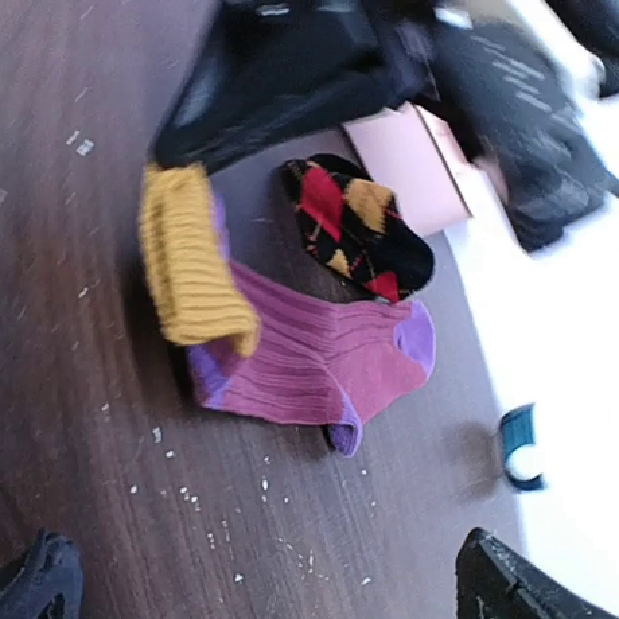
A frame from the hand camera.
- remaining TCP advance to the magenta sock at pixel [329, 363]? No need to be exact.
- ~0.17 m
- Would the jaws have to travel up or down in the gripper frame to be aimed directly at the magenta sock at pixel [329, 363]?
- down
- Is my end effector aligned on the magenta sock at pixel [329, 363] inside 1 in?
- no
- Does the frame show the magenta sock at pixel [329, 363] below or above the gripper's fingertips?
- above
